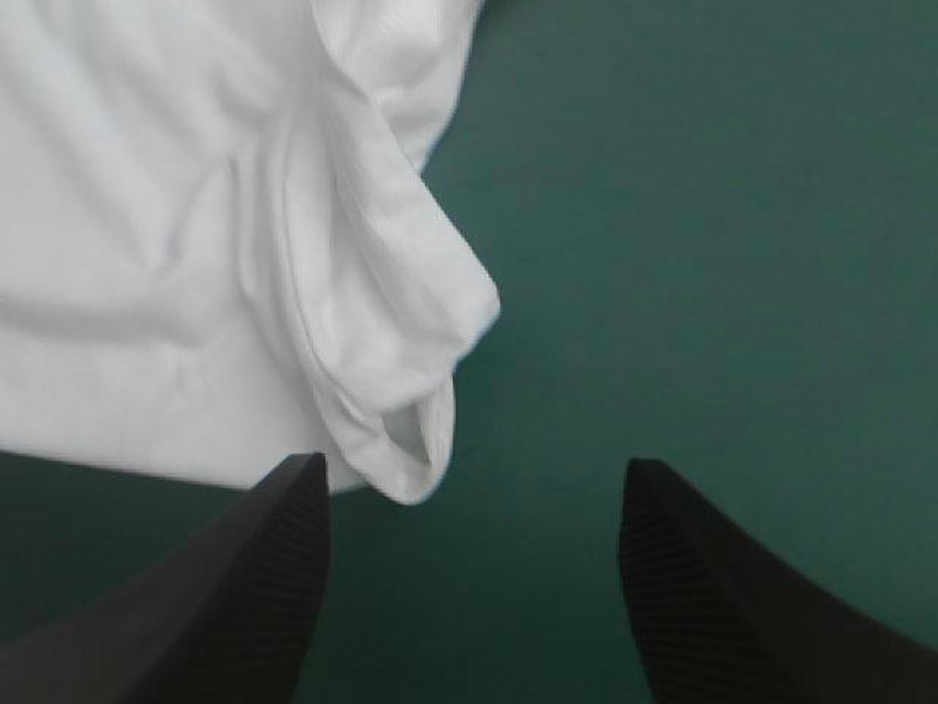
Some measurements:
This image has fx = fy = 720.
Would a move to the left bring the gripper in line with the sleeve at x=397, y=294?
Yes
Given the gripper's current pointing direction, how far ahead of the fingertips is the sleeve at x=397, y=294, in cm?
14.8
